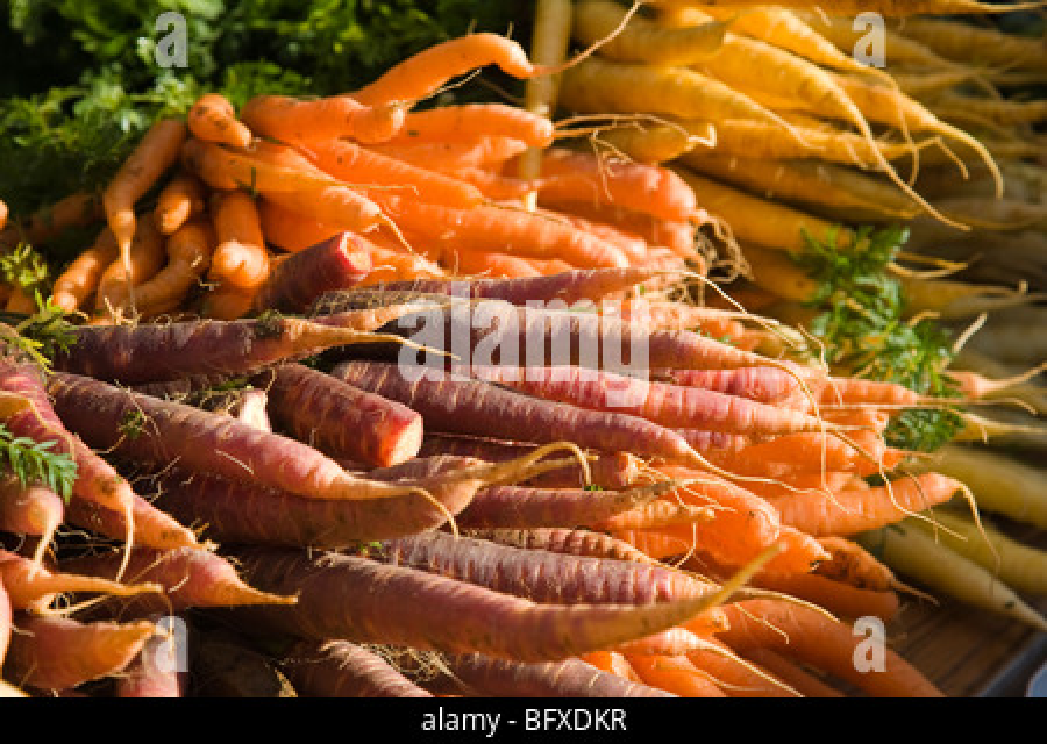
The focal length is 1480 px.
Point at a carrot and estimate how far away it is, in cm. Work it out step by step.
Location: (447, 601)
Opposite edges: (247, 577), (708, 605)
Size in pixels = √((708 − 247)² + (605 − 577)²) = 462 px
True size ≈ 14.6 cm
Distance from the camera = focal length × true size ÷ size in pixels = 1480 × 14.6 ÷ 462 = 46.8 cm
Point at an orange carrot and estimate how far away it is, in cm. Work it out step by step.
Location: (503, 233)
Opposite edges: (378, 196), (627, 259)
Size in pixels = √((627 − 378)² + (259 − 196)²) = 257 px
True size ≈ 11.2 cm
Distance from the camera = focal length × true size ÷ size in pixels = 1480 × 11.2 ÷ 257 = 64.5 cm
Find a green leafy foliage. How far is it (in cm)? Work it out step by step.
Location: (880, 328)
Opposite edges: (829, 235), (941, 445)
Size in pixels = √((941 − 829)² + (445 − 235)²) = 238 px
True size ≈ 11.4 cm
Distance from the camera = focal length × true size ÷ size in pixels = 1480 × 11.4 ÷ 238 = 70.9 cm
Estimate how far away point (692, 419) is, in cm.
54.5
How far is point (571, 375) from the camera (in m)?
0.539
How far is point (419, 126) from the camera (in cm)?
66.1
